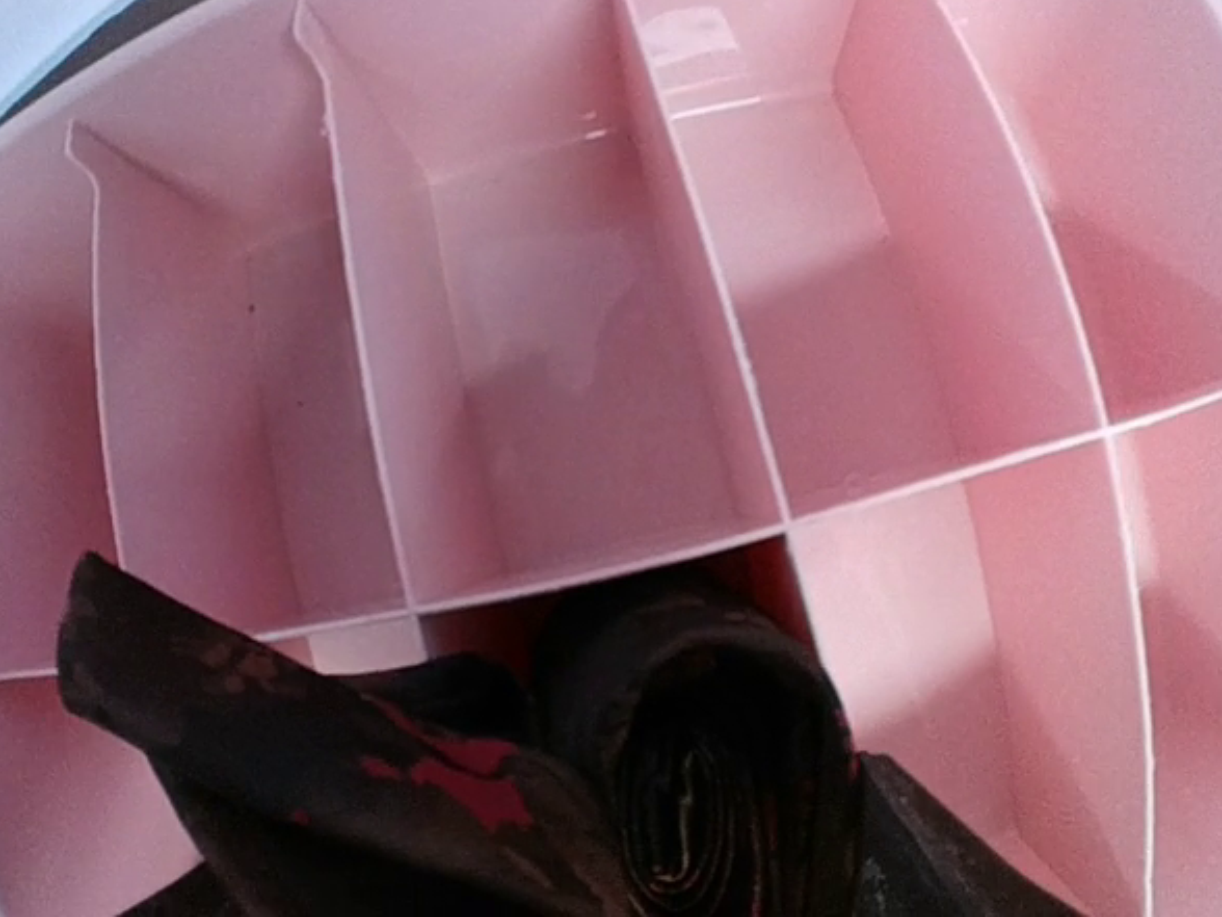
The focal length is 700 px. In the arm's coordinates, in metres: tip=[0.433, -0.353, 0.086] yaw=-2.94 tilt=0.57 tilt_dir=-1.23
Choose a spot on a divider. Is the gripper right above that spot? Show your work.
Divider: at (871, 219)
Going straight down, the gripper lands at: (632, 689)
Offset right in the image: about 0.064 m
Offset up in the image: about 0.119 m
Image right, in the arm's axes = (cos(yaw), sin(yaw)) = (cos(-2.94), sin(-2.94)) = (-0.980, -0.200)
Image up, in the arm's axes = (-sin(yaw), cos(yaw)) = (0.200, -0.980)
Move = offset right * image right + offset up * image up = 0.064 * (-0.980, -0.200) + 0.119 * (0.200, -0.980) = (-0.039, -0.129) m
New position = tip + move = (0.433, -0.353) + (-0.039, -0.129) = (0.394, -0.482) m
Distance to move = sqrt((-0.039)^2 + (-0.129)^2) = 0.135 m
Lined up (within 0.02 m)? 0.135 >= 0.02, so no
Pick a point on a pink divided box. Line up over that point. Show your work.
Pink divided box: at (491, 263)
Going straight down, the gripper lands at: (632, 689)
Offset right in the image: about -0.035 m
Offset up in the image: about 0.108 m
Image right, in the arm's axes = (cos(yaw), sin(yaw)) = (cos(-2.94), sin(-2.94)) = (-0.980, -0.200)
Image up, in the arm's axes = (-sin(yaw), cos(yaw)) = (0.200, -0.980)
Move = offset right * image right + offset up * image up = -0.035 * (-0.980, -0.200) + 0.108 * (0.200, -0.980) = (0.056, -0.099) m
New position = tip + move = (0.433, -0.353) + (0.056, -0.099) = (0.489, -0.452) m
Distance to move = sqrt(0.056^2 + (-0.099)^2) = 0.114 m
Already lined up (within 0.02 m)? 0.114 >= 0.02, so no
